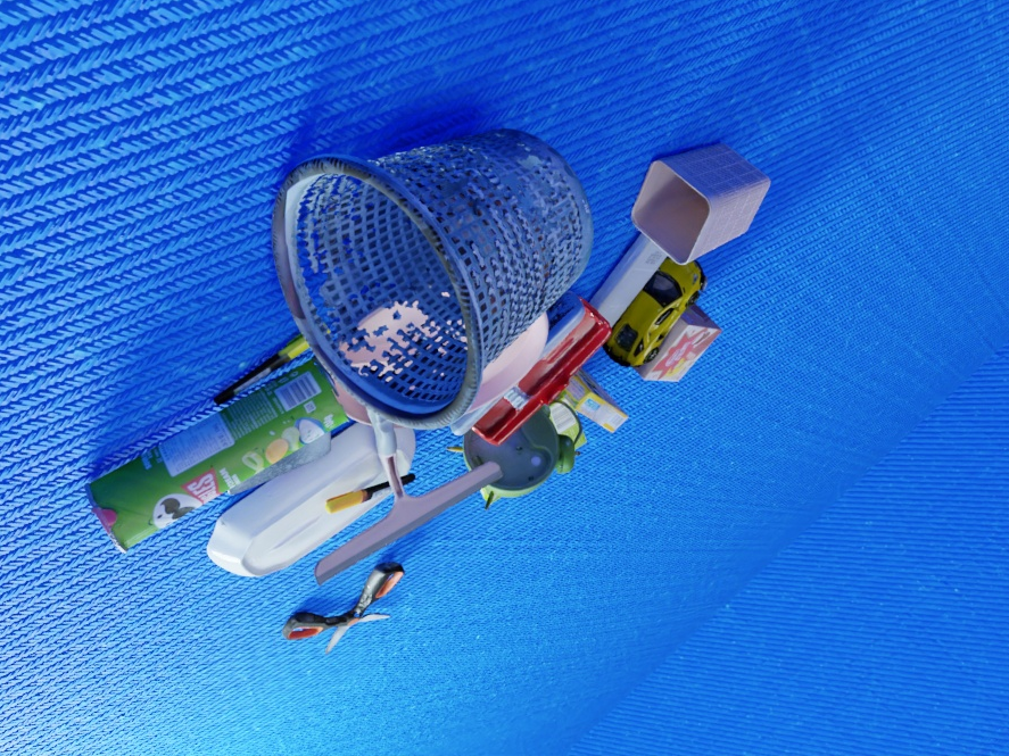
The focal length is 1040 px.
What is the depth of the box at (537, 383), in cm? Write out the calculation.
Endpoints: (593, 307), (480, 437)
True span ≈ 19.4 cm
Span in pixels = √((593 - 480)² + (437 - 307)²) = 172 px
Distance from the camera = focal length · true span / span in pixels = 1040 · 19.4 / 172 = 117.3 cm
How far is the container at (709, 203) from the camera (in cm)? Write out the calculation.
Endpoints: (735, 151), (659, 247)
True span ≈ 13.3 cm
Span in pixels = √((735 - 659)² + (247 - 151)²) = 122 px
Distance from the camera = focal length · true span / span in pixels = 1040 · 13.3 / 122 = 113.4 cm
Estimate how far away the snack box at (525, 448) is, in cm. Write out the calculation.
Endpoints: (467, 465), (581, 421)
True span ≈ 15.7 cm
Span in pixels = √((581 - 467)² + (465 - 421)²) = 122 px
Distance from the camera = focal length · true span / span in pixels = 1040 · 15.7 / 122 = 133.8 cm
